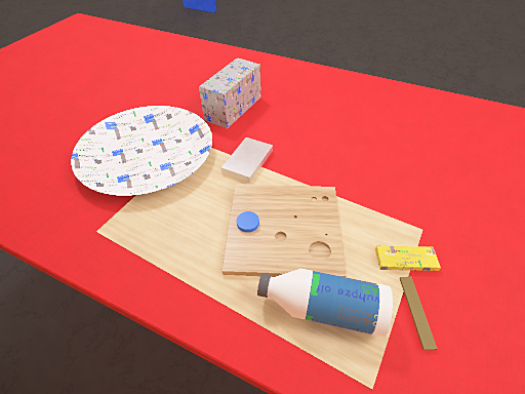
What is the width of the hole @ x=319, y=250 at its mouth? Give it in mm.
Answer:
34 mm.
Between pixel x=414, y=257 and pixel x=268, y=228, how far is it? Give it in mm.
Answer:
226 mm.
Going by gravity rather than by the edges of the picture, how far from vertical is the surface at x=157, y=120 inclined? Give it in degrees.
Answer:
68 deg.
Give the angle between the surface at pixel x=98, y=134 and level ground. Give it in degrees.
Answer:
25 deg.
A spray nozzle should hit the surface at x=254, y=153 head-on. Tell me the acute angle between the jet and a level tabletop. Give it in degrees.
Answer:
90 deg.
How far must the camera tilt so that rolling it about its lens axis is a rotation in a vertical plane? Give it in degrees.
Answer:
48 deg.
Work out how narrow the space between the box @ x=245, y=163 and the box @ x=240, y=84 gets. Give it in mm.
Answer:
66 mm.
